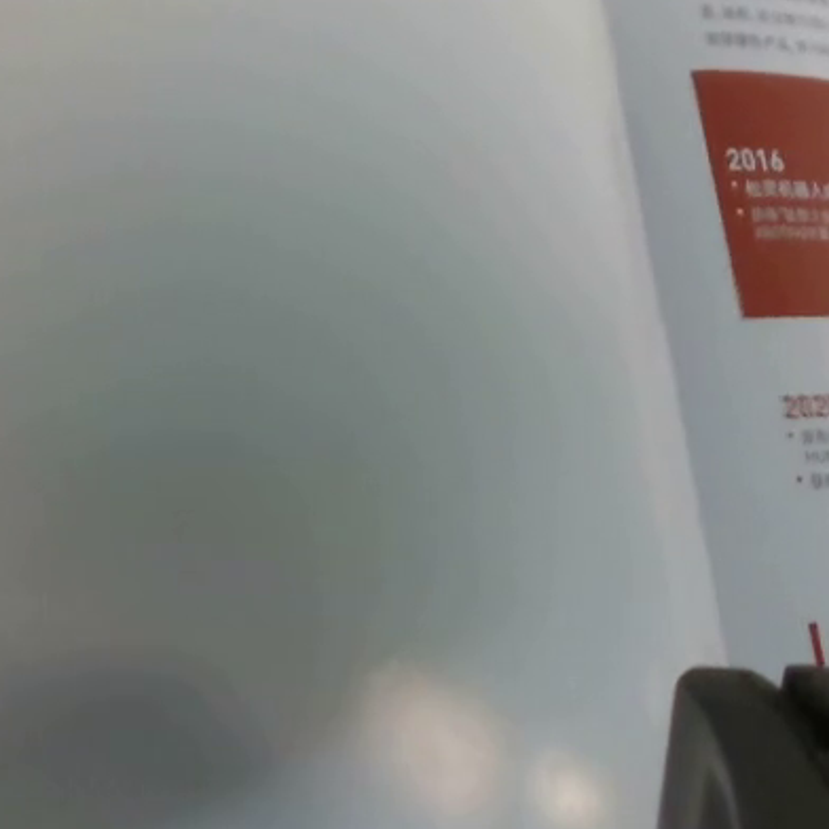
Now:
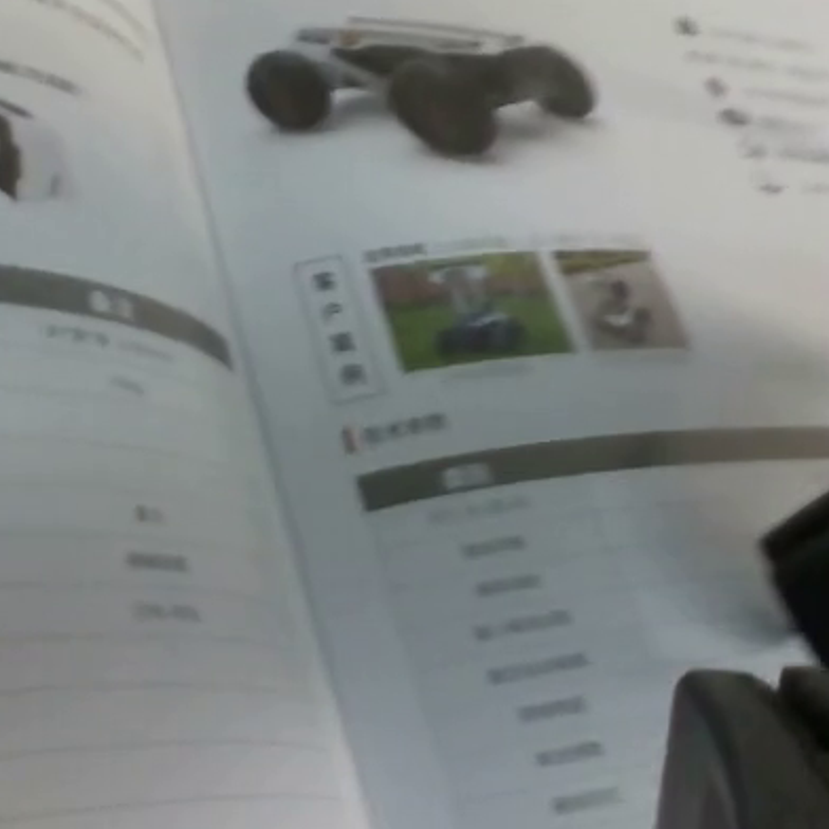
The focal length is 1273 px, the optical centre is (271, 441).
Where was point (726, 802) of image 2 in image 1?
on the gripper
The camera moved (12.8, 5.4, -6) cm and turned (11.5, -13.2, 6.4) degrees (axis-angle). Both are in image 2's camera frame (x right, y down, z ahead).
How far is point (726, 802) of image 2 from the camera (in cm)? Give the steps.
Match in image 1: it moves with the camera, so can't triangulate
Estimated depth ~ 9.1 cm
